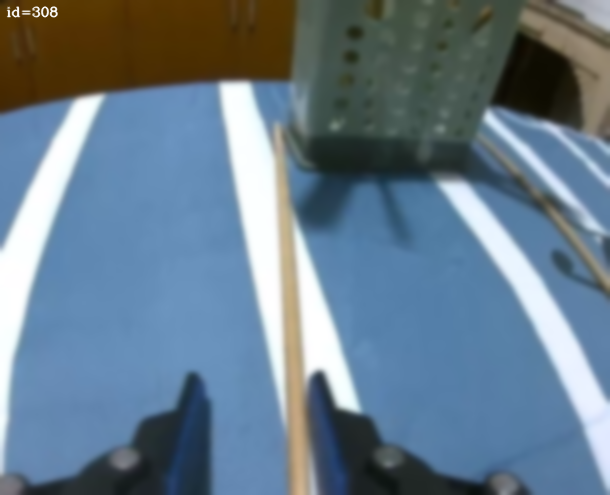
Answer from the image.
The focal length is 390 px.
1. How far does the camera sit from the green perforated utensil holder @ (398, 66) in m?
Approximately 0.199 m
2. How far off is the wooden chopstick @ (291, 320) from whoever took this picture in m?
Approximately 0.153 m
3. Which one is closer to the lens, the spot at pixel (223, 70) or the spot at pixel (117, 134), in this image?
The spot at pixel (117, 134)
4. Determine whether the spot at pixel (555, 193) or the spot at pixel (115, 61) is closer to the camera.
The spot at pixel (555, 193)
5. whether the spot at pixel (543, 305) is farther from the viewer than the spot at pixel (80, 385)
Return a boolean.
True
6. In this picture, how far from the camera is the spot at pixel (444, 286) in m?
Approximately 0.180 m
